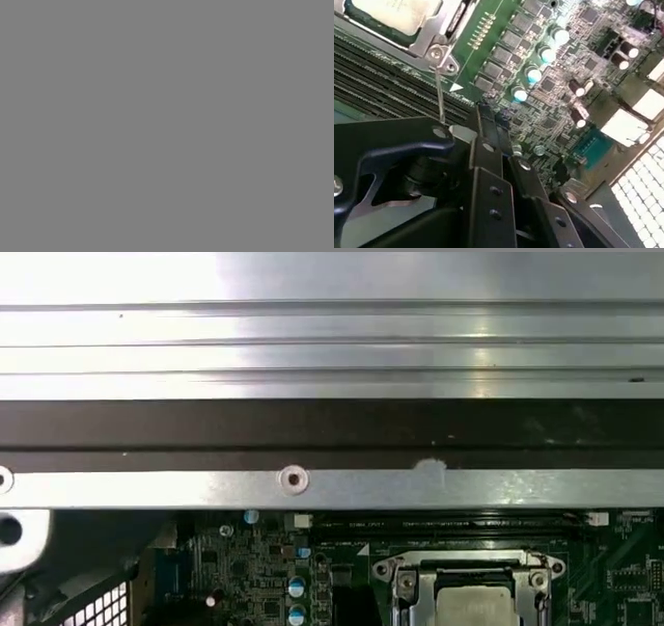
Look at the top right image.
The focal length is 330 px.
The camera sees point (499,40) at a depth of 7.8 in.
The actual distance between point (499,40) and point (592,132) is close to 3.5 in.
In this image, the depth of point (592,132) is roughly 9.0 in.
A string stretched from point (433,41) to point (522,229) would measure 5.1 in.
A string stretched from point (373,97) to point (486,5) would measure 3.5 in.
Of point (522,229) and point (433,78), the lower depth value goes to point (522,229).
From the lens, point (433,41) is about 7.5 in away.
